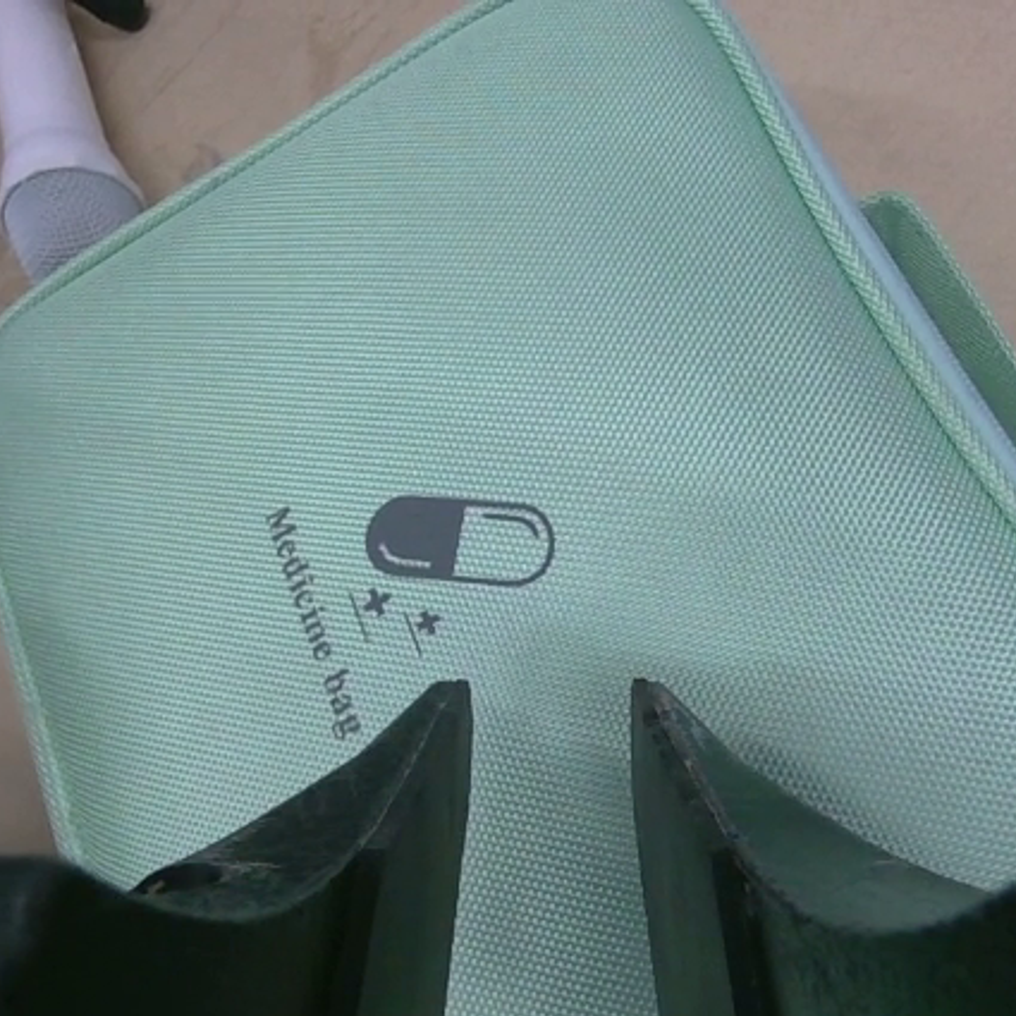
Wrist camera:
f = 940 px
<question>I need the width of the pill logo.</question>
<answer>16 millimeters</answer>
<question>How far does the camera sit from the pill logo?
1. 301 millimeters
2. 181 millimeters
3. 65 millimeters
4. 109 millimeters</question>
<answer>2</answer>
